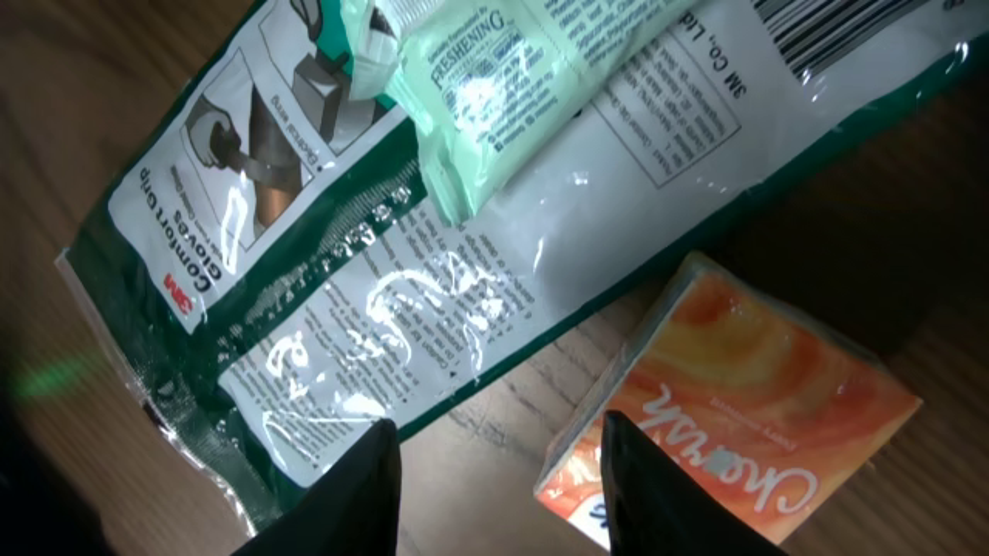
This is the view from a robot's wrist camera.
1. If a portrait-mode effect kept the foreground crisp and blurred the background, which of the pale green wipes pack @ (492,67) or the green packet @ (303,314) would end up blurrier?
The green packet.
2. With depth measured from the camera, does `depth(the pale green wipes pack @ (492,67)) > depth(the green packet @ (303,314))` hold?
No.
3. If a vertical line is drawn on the image halfway between the pale green wipes pack @ (492,67) and the green packet @ (303,314), is the green packet @ (303,314) to its left or right?
Left.
4. Scanning the photo from top to bottom, do you reach the pale green wipes pack @ (492,67) after the green packet @ (303,314)?
No.
5. Which direction, right or left, would the green packet @ (303,314) need to go to end up on the other side of the pale green wipes pack @ (492,67) as seen by the camera?
Right.
